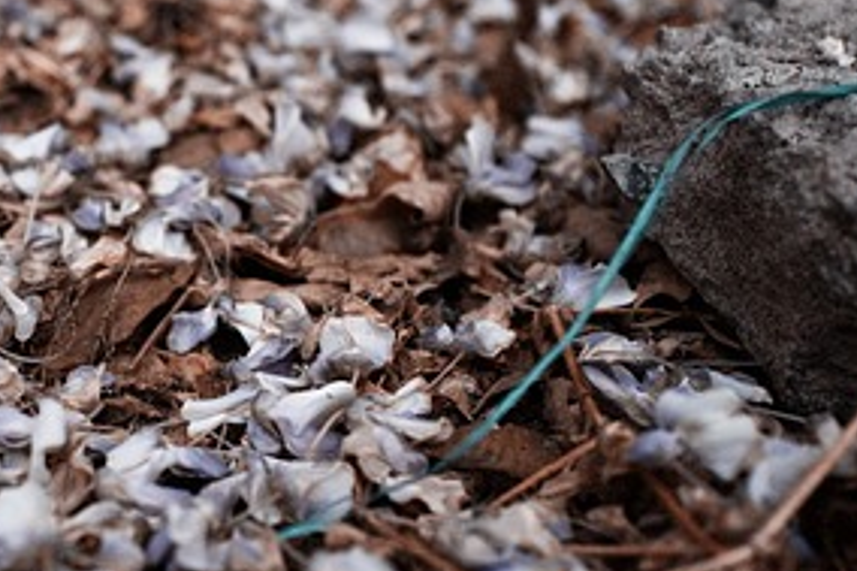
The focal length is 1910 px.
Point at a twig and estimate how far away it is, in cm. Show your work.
Pixel: (547, 472)
Edges: (490, 509), (598, 439)
Span in pixels = √((598 − 490)² + (509 − 439)²) = 129 px
Actual span ≈ 2.0 cm
Depth = focal length × actual span / span in pixels = 1910 × 2.0 / 129 = 29.6 cm
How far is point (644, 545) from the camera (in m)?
0.281
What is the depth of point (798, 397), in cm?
30.9
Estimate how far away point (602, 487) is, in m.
0.294
